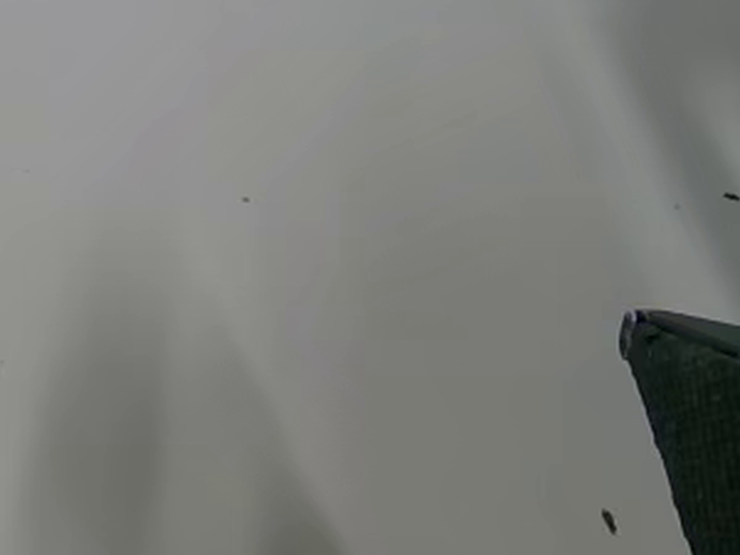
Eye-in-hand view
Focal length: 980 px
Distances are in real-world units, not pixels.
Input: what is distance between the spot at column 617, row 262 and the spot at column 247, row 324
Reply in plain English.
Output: Approximately 76 mm.
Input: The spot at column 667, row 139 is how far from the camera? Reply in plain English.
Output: That's 225 mm.
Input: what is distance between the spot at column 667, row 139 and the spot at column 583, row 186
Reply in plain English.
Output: Estimated: 29 mm.
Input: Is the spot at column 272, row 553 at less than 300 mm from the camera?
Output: Yes
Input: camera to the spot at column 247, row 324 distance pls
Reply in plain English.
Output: 166 mm.
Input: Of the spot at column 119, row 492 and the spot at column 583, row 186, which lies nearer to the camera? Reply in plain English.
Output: The spot at column 119, row 492, it seems.
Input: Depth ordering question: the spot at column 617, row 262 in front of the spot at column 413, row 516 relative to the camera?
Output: No
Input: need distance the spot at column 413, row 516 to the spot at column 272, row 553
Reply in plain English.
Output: Approximately 23 mm.
